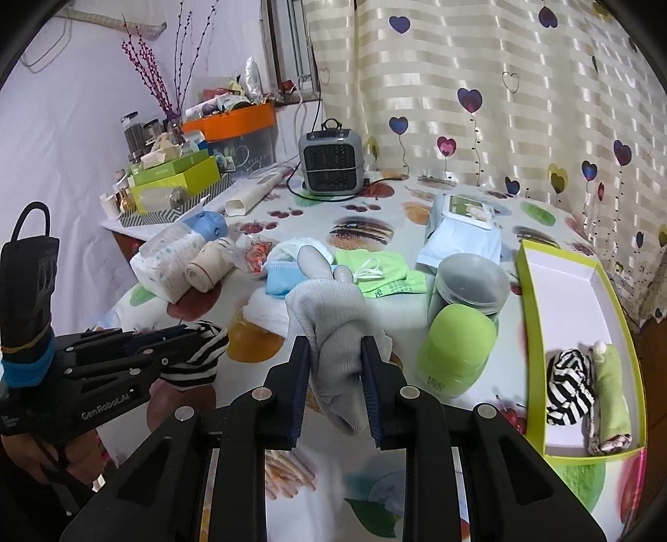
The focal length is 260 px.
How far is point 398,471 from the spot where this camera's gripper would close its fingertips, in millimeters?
109

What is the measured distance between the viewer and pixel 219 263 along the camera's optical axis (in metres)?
0.30

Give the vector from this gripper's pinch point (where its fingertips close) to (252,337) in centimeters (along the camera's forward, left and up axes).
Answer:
(11.9, 8.2, -2.2)

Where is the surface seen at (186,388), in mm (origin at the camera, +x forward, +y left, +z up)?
(158, 109, -82)

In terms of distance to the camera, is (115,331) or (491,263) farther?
(491,263)

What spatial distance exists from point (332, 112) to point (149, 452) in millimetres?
703

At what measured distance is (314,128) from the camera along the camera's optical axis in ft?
2.14

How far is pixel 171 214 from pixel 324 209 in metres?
0.37

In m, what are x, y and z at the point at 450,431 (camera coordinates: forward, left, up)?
(0.064, -0.037, -0.047)

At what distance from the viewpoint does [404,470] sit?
5.48 inches

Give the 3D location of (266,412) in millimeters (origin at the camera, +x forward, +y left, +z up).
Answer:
(72, 21, -42)

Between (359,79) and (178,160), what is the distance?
49.7 cm

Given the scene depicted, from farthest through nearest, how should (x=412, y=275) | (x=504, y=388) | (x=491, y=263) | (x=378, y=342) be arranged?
(x=412, y=275), (x=491, y=263), (x=504, y=388), (x=378, y=342)

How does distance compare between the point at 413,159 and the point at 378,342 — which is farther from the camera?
the point at 413,159

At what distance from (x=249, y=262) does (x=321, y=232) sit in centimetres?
12.8

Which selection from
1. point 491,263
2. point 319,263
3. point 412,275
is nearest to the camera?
point 319,263

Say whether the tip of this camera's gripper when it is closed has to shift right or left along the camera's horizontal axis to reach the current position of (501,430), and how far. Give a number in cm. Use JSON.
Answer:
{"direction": "right", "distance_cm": 4.9}

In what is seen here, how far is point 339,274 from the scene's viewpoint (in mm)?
144

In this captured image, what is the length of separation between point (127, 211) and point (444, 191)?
0.89m

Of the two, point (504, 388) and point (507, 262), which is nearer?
point (504, 388)

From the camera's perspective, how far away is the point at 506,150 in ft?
1.46

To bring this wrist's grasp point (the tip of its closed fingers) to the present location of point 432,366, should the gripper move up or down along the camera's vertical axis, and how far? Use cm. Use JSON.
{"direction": "down", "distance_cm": 2.4}

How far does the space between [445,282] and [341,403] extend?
0.436 feet

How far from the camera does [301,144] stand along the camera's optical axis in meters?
0.42

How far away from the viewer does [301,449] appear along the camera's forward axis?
160mm

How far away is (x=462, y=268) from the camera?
208 mm

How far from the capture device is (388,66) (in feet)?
1.41
